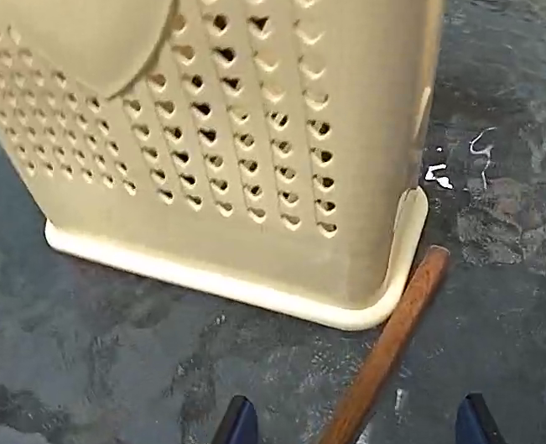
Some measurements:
Judging by eye, the spot at pixel (535,99) is two hundred eighteen millimetres from the camera.
Comparing how far the spot at pixel (169,345) and the spot at pixel (2,49) are from the camera, the farther is the spot at pixel (169,345).
From where the picture was taken, the spot at pixel (445,386) is about one hundred thirty millimetres away.
The estimated depth of the spot at pixel (96,440) from the camera is one hundred thirty-three millimetres.
The spot at pixel (441,256) has a depth from the camera of one hundred fifty-one millimetres.
The distance between the camera and the spot at pixel (37,13) comes out to one hundred one millimetres.
